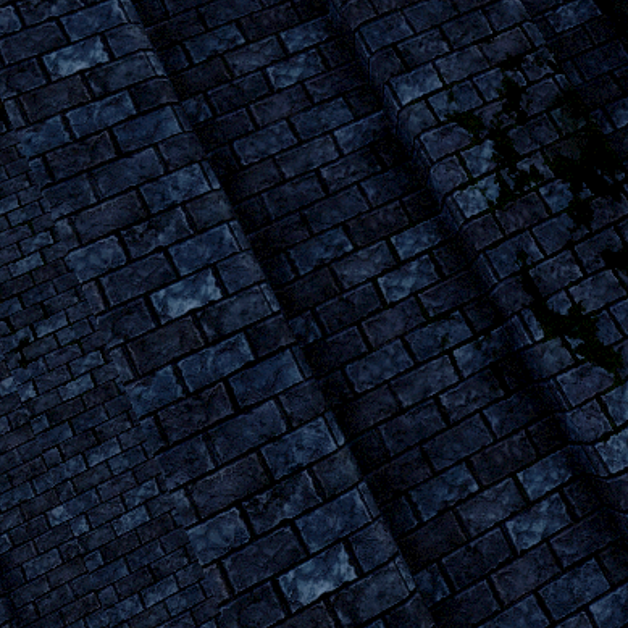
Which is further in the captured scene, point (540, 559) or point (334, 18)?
point (334, 18)

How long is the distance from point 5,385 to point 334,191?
4849 mm

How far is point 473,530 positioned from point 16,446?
5217mm

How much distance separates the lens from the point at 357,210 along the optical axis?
9.98ft

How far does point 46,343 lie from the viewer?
6245mm

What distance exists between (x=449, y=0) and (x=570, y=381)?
2289 mm

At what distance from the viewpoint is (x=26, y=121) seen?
9.86 feet

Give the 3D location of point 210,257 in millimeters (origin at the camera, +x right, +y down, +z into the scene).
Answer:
(-503, -288, 2757)

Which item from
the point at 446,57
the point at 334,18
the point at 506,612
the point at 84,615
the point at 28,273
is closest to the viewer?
the point at 506,612

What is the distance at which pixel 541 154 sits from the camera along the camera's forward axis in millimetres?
2703

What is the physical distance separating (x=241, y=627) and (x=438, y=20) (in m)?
3.32

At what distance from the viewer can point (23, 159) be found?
22.1 ft

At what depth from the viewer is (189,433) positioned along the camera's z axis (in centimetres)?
258

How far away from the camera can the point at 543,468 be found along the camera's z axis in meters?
2.64

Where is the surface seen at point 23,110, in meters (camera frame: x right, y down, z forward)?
(-1.50, -1.08, 3.02)

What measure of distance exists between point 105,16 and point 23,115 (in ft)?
2.35

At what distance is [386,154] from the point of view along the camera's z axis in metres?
3.10

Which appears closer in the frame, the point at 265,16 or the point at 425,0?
the point at 425,0

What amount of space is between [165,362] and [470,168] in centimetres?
187

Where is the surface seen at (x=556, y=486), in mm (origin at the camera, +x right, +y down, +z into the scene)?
(1314, 936, 2615)

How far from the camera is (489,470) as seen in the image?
2670mm

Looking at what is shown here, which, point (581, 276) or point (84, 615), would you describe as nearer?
point (581, 276)

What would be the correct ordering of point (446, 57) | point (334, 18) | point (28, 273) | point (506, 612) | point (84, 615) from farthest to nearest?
1. point (28, 273)
2. point (84, 615)
3. point (334, 18)
4. point (446, 57)
5. point (506, 612)
